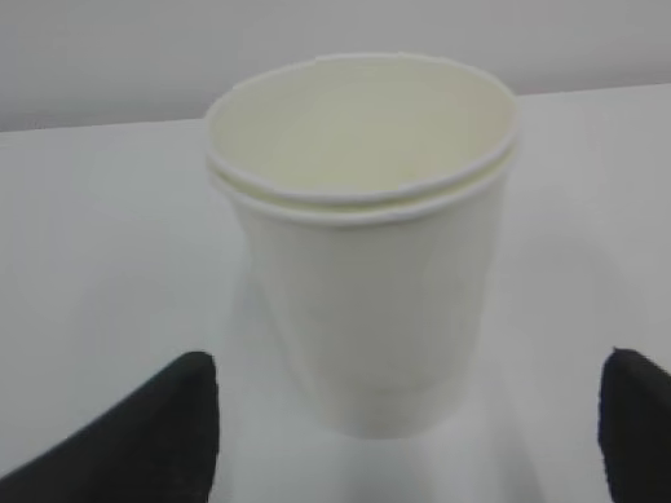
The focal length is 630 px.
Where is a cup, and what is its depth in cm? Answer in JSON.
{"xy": [370, 270], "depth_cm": 12.8}
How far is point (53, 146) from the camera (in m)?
0.314
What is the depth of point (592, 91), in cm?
34.6
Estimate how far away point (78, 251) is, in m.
0.242
